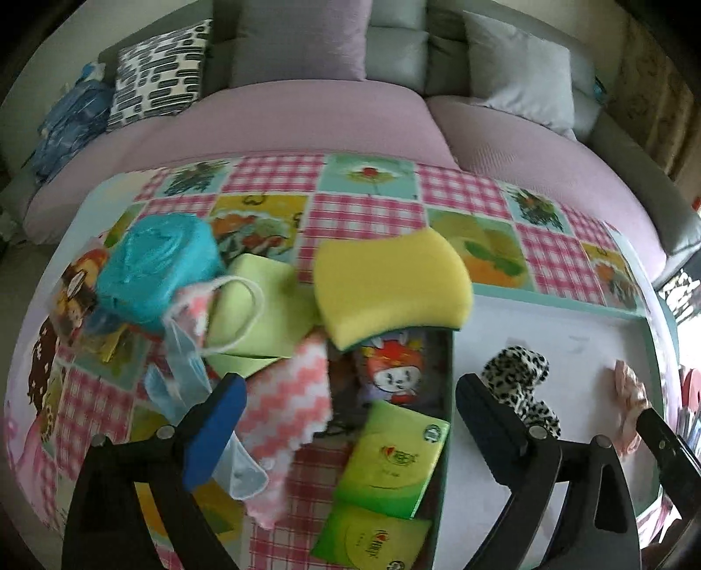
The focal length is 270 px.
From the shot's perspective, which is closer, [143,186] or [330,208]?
[330,208]

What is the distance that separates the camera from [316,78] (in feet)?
1.814

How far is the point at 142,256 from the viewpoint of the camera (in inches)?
5.03

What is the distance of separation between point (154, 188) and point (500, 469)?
1.546ft

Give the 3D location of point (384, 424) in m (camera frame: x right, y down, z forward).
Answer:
(0.019, 0.067, 0.135)

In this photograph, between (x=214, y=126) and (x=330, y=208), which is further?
(x=214, y=126)

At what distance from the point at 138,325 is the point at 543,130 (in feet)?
3.025

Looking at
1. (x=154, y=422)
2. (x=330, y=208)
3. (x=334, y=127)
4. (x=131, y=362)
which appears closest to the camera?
(x=154, y=422)

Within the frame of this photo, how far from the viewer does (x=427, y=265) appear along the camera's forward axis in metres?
0.163

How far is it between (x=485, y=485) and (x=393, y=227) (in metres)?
0.242

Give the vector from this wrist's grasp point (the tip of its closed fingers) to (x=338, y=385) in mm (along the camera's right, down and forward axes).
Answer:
(-7, 24, 51)

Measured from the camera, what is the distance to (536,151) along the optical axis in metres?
0.414

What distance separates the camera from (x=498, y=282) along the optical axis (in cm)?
23.1

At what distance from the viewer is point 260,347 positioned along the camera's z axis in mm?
142

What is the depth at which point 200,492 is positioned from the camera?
0.437 ft

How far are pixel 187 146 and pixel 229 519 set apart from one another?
22.16 inches

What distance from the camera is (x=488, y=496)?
13.5 cm

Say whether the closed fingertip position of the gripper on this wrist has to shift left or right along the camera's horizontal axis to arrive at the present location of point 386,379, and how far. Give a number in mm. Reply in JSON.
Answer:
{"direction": "right", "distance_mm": 24}

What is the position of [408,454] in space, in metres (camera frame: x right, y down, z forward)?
(0.032, 0.082, 0.126)

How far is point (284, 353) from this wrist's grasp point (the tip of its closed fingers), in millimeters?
40

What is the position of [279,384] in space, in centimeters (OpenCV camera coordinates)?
(-3.9, 4.6, 14.1)

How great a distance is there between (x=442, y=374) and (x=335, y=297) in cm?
9.3

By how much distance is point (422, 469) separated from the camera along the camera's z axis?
12.2cm

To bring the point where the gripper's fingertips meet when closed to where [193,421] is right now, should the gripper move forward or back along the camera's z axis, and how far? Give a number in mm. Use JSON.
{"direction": "back", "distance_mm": 59}

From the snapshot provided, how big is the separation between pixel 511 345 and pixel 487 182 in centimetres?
24.5

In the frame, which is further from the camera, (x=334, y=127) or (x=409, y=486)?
(x=334, y=127)

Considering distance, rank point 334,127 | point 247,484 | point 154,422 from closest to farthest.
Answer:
point 247,484 < point 154,422 < point 334,127
